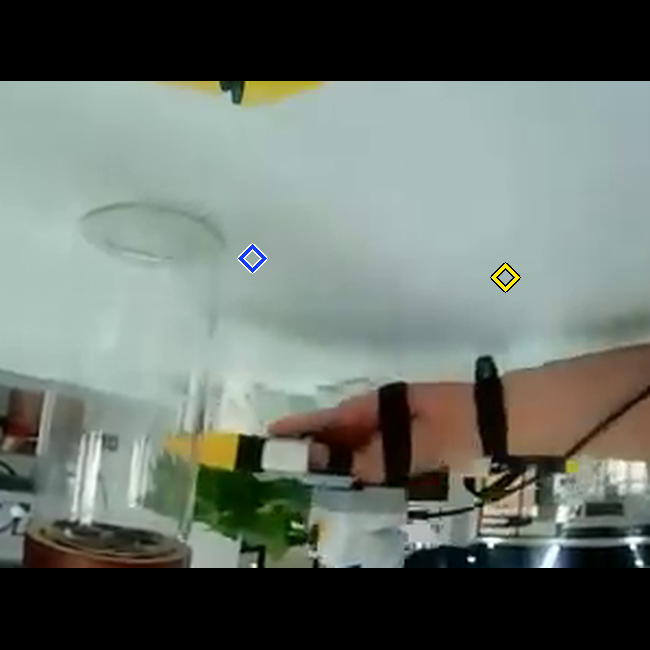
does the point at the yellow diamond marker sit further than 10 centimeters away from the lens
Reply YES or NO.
YES

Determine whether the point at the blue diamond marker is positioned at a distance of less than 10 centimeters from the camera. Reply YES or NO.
NO

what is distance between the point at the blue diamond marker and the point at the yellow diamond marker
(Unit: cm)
14.1 centimeters

